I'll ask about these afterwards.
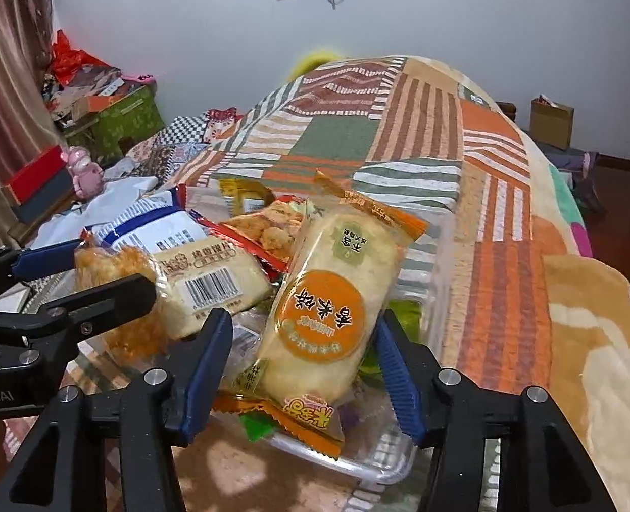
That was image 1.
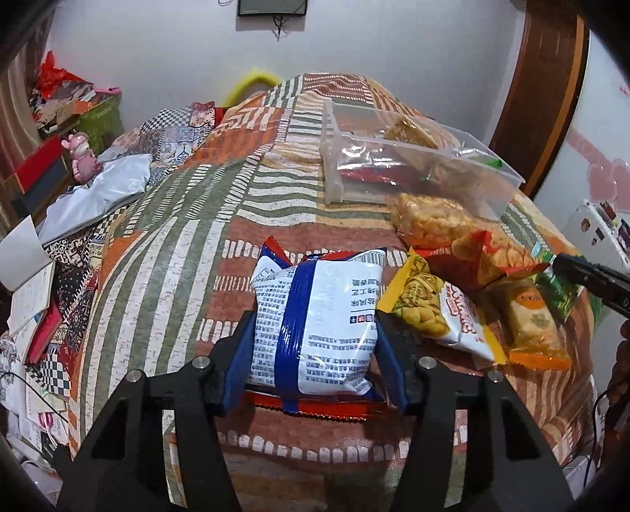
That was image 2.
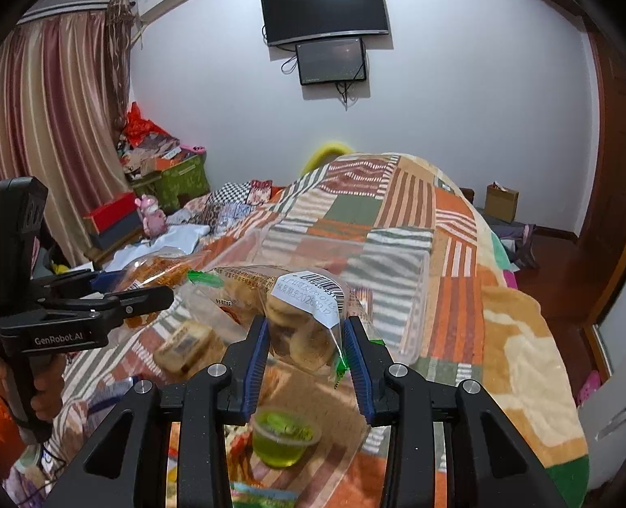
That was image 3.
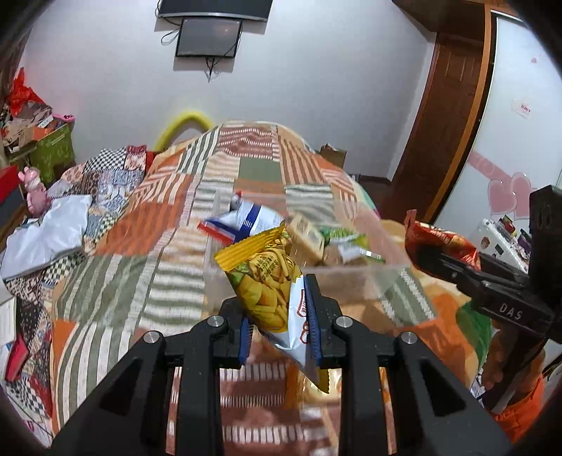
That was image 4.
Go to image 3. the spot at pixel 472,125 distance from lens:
1.183 m
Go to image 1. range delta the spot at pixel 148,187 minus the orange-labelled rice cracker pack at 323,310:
0.714 m
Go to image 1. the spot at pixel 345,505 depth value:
0.127 m
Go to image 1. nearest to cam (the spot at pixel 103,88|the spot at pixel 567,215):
the spot at pixel 567,215
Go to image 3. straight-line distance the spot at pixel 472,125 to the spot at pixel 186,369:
1.755 m
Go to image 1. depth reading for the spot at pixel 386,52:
1.194 m
